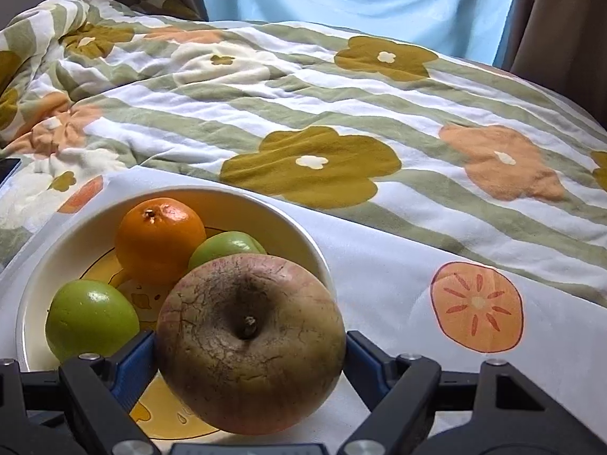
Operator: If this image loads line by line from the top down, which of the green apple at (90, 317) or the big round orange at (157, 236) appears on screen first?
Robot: the big round orange
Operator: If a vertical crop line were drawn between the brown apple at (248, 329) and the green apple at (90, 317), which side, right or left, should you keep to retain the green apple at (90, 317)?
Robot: left
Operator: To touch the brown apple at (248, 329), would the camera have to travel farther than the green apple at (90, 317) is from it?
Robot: no
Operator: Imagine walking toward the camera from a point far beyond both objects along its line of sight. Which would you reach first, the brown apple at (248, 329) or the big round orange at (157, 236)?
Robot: the big round orange
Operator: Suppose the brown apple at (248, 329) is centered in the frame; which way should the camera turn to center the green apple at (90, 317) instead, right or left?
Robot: left
